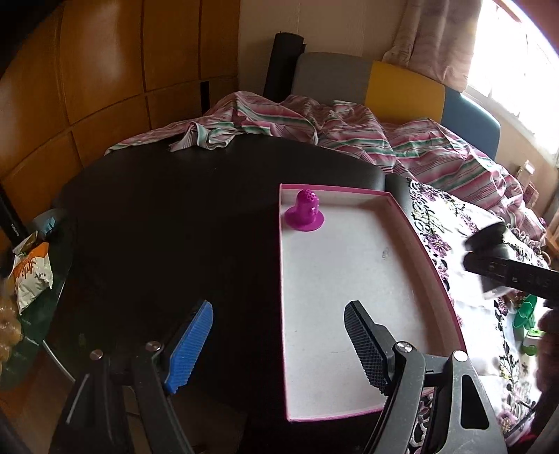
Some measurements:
The distance between the lens and pixel [193, 415] is 13 cm.
From the look of it, the dark round table at [175, 227] is 29 cm from the camera.
In camera coordinates, pixel [223, 87] has a depth of 106 cm.
Depth-wise, of pixel [327, 308] and the striped blanket at [349, 129], the nearer is pixel [327, 308].
Out of pixel [174, 358] and pixel [309, 407], closest to the camera is pixel [174, 358].
The depth of pixel [354, 108] is 73 cm.
The camera sees pixel [389, 152] at a depth of 59 cm.
